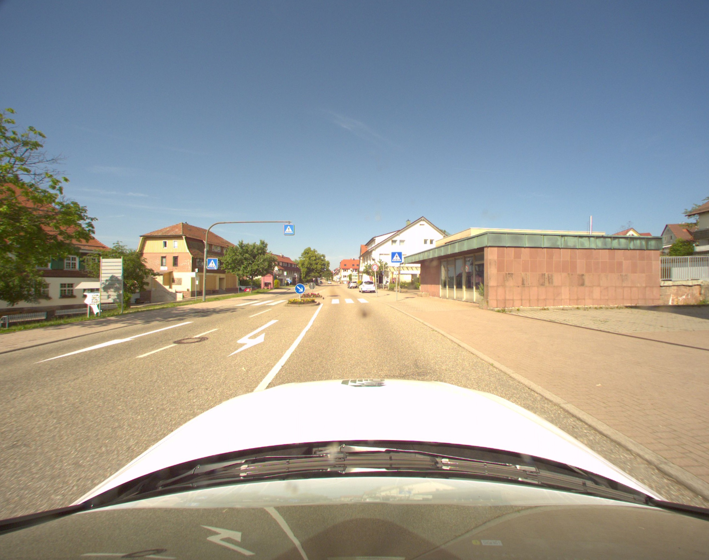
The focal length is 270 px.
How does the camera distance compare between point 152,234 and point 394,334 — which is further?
point 152,234

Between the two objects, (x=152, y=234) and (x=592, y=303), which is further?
(x=152, y=234)

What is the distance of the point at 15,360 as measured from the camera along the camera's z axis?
17.9ft

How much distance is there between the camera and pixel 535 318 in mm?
9258

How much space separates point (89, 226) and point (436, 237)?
4574 cm

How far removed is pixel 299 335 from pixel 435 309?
7347mm

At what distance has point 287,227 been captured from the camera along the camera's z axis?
67.8 feet

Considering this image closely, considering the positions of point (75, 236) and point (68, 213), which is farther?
point (75, 236)

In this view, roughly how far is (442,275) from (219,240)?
5346cm

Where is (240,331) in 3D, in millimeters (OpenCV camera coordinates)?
(-3589, 1592, 8021)

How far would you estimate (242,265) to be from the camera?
1119 inches

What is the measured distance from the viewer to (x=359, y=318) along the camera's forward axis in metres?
10.5

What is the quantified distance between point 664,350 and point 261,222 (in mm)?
20906

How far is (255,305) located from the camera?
17.3 meters

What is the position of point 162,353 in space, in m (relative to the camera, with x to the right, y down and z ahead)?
(-4.26, 1.59, 5.73)

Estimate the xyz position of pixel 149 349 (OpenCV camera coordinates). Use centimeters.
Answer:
(-483, 162, 610)

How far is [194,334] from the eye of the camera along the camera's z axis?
26.0 feet

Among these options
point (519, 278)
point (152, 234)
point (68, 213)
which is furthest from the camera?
point (152, 234)

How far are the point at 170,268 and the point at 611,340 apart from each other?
189 ft

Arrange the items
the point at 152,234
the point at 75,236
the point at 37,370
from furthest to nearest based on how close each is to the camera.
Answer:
the point at 152,234 > the point at 75,236 > the point at 37,370

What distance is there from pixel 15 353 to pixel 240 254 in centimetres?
2390

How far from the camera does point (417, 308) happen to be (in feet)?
44.5

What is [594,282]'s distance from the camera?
1260 centimetres
